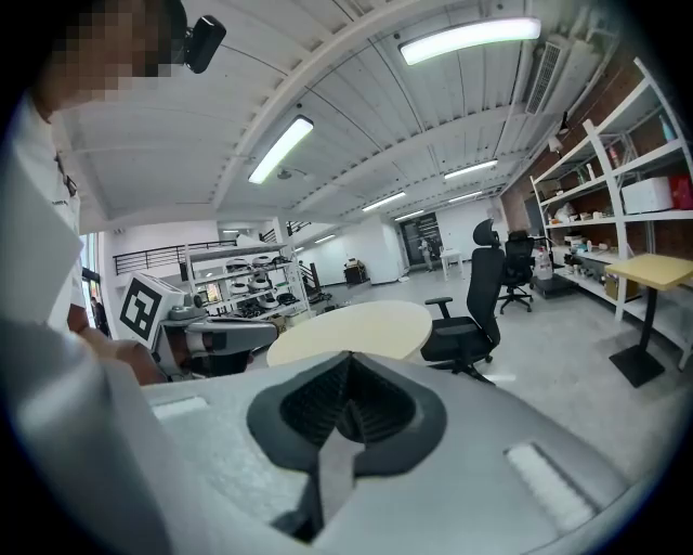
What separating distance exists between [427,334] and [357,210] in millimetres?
4701

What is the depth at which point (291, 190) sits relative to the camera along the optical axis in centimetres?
280.5

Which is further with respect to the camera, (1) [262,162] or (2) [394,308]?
(1) [262,162]

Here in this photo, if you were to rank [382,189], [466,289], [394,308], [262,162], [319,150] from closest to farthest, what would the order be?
[394,308] → [262,162] → [319,150] → [466,289] → [382,189]

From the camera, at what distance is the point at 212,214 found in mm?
2265

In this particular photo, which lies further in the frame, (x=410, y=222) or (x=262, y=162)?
(x=410, y=222)

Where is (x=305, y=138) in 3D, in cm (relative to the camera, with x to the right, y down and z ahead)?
(-58.1, -168.4, 163.9)

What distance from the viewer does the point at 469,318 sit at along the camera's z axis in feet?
3.733

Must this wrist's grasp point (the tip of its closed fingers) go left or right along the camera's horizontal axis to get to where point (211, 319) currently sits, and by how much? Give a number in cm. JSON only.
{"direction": "left", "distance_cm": 17.0}

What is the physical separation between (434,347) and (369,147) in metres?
2.674

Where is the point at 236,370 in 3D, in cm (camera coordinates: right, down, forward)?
(-13.6, 11.2, 15.2)

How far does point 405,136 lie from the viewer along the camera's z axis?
193.1cm

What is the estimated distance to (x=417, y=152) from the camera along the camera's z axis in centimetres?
237.6

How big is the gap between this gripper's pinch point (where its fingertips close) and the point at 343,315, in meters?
1.093

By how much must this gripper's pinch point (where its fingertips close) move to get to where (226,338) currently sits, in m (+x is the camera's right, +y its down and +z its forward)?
(-0.125, 0.015, 0.034)

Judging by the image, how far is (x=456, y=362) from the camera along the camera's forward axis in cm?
99.8

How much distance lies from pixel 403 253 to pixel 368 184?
271.9 cm

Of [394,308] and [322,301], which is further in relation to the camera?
[322,301]

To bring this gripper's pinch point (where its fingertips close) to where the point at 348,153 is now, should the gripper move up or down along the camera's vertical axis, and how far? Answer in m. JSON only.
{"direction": "up", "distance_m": 1.896}

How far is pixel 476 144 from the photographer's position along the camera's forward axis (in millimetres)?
2143

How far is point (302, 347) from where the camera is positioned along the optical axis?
77.8cm

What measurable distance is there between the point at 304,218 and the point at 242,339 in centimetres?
419.7

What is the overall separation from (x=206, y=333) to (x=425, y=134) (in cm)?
295.7

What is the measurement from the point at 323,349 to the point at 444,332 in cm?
63.0

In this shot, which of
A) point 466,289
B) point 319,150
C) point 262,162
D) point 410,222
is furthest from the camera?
point 410,222

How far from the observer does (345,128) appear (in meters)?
1.632

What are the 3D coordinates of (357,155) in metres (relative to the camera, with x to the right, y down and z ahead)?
(0.078, -1.889, 2.266)
